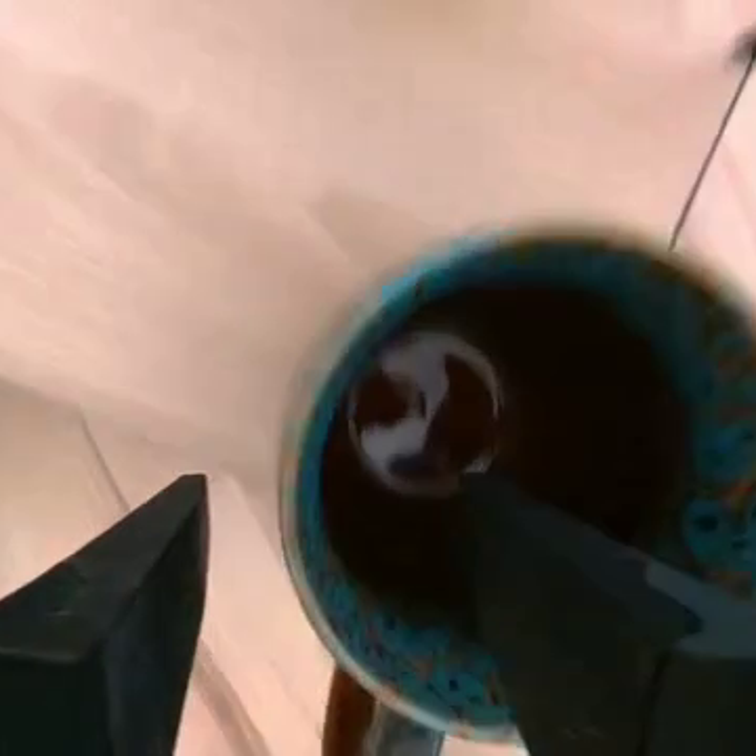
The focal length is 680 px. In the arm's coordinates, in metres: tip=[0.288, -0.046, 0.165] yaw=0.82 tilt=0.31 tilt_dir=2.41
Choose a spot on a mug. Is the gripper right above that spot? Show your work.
Mug: at (723, 526)
Where the gripper would land: (309, 419)
Error right in the image ≈ 0.082 m
Error up in the image ≈ -0.011 m
Image right, in the arm's axes = (cos(yaw), sin(yaw)) = (cos(0.82), sin(0.82)) = (0.682, 0.731)
Image up, in the arm's axes = (-sin(yaw), cos(yaw)) = (-0.731, 0.682)
Move = error right · image right + error up · image up = 0.082 · (0.682, 0.731) + (-0.011) · (-0.731, 0.682) = (0.064, 0.052) m
Goal = tip + move = (0.288, -0.046) + (0.064, 0.052) = (0.352, 0.006) m
Length of the move = √(0.064² + 0.052²) = 0.082 m
Lined up (within 0.02 m)? 0.082 ≥ 0.02, so no
